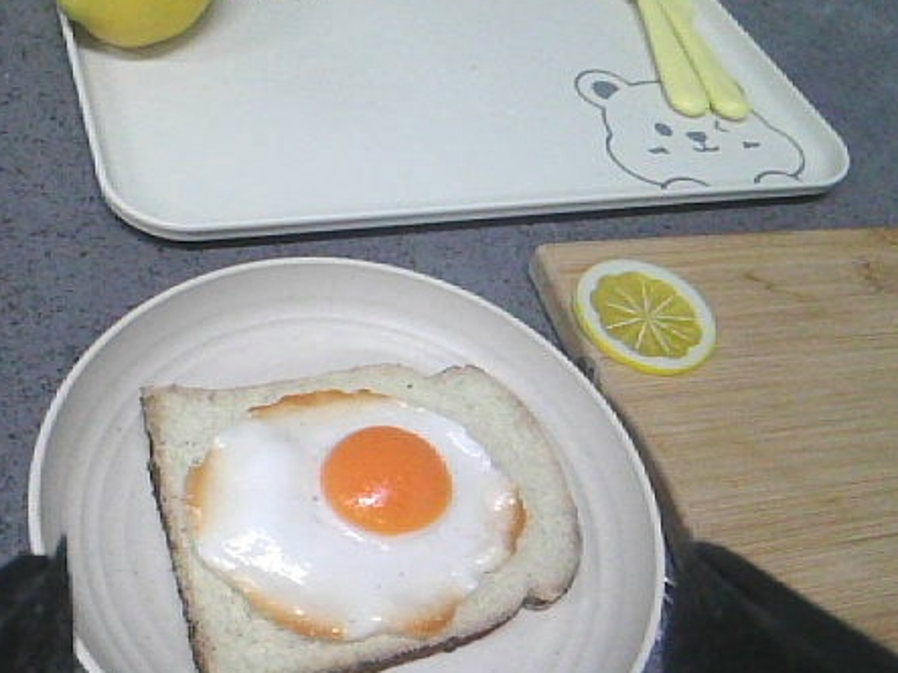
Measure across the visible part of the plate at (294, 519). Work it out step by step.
True span ≈ 19.5 cm
Opposite edges: (39, 434), (651, 638)
Apparent span = √((651 - 39)² + (638 - 434)²) = 645 px
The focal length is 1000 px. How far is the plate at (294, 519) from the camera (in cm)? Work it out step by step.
Depth = focal length · true span / apparent span = 1000 · 19.5 / 645 = 30.2 cm
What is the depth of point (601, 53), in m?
0.56
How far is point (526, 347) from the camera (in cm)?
36.9
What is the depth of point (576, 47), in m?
0.56
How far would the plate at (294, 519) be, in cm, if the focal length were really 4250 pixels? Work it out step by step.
Depth = focal length · true span / apparent span = 4250 · 19.5 / 645 = 128.5 cm
